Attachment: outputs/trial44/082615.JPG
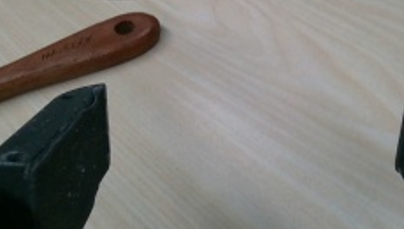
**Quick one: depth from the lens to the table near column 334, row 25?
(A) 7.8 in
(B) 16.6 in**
(A) 7.8 in

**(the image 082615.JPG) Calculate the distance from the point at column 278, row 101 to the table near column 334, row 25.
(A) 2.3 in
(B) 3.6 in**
(A) 2.3 in

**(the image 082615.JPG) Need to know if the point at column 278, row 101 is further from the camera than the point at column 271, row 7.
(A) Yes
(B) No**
(B) No

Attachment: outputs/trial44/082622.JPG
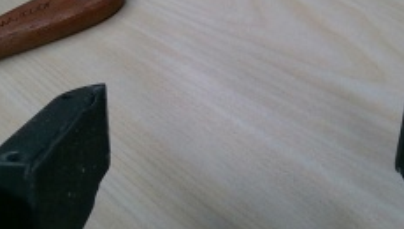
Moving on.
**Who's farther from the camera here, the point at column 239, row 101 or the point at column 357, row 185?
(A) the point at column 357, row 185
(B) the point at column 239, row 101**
(B) the point at column 239, row 101

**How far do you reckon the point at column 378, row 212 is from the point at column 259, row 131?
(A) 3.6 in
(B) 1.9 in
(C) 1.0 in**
(B) 1.9 in

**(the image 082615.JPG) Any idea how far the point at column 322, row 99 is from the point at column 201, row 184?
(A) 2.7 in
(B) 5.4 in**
(A) 2.7 in

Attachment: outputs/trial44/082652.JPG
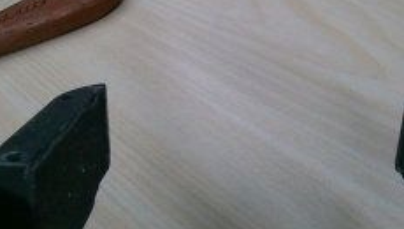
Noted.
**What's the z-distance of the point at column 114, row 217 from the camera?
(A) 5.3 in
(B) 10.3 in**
(A) 5.3 in

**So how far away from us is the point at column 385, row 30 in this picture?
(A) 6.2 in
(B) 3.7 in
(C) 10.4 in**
(A) 6.2 in

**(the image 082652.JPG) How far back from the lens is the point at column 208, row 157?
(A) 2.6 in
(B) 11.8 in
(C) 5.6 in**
(C) 5.6 in

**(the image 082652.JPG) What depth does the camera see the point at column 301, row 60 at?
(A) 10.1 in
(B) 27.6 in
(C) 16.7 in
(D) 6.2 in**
(D) 6.2 in

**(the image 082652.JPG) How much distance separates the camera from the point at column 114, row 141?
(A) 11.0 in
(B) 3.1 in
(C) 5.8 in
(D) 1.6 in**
(C) 5.8 in

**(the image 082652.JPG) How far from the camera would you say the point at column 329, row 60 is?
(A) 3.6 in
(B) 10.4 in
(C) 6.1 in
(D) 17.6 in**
(C) 6.1 in

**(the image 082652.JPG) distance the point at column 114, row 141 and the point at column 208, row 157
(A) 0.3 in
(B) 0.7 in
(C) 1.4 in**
(C) 1.4 in

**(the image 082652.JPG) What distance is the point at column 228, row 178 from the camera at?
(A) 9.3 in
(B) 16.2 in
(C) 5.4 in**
(C) 5.4 in

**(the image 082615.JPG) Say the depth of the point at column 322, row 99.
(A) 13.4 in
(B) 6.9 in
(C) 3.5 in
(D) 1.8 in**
(B) 6.9 in

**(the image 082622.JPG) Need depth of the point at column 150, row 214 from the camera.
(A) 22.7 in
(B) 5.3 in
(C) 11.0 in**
(B) 5.3 in

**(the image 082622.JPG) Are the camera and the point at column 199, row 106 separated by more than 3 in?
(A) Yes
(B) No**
(A) Yes

